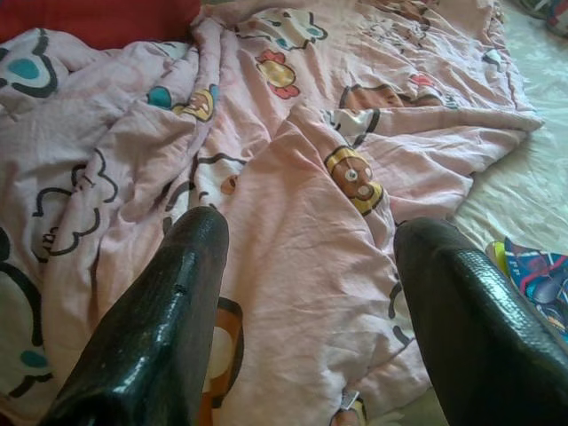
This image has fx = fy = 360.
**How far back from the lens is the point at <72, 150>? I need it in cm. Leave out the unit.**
36.5

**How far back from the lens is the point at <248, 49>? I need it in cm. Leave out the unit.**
68.2

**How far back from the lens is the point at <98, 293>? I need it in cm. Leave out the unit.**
33.5

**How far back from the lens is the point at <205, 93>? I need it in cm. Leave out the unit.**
48.9

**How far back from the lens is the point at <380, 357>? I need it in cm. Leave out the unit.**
33.0

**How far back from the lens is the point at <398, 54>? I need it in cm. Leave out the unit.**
75.3

